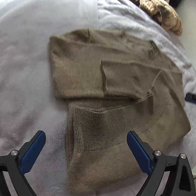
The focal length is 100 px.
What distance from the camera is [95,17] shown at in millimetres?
257

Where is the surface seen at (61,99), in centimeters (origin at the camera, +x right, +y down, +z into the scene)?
(-6.1, 0.2, 16.5)

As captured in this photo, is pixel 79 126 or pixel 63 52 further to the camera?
pixel 63 52

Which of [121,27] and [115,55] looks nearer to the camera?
[115,55]

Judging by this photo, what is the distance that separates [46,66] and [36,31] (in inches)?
4.54

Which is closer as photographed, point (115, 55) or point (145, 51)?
point (115, 55)

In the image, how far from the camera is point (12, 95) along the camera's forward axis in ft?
0.44

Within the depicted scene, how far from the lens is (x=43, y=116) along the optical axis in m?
0.15

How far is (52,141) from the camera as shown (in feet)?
0.47

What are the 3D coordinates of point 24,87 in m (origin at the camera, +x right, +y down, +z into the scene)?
(-0.128, -0.020, 0.147)

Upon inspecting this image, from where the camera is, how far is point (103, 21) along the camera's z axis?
0.26m

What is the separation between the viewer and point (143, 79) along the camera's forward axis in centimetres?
23.5

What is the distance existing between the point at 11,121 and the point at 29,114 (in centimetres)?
3.9

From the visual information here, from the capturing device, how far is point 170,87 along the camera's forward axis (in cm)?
27.4

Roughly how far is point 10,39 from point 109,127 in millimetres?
303

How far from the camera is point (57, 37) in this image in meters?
0.19

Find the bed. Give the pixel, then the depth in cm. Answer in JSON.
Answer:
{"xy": [2, 72], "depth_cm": 13.2}
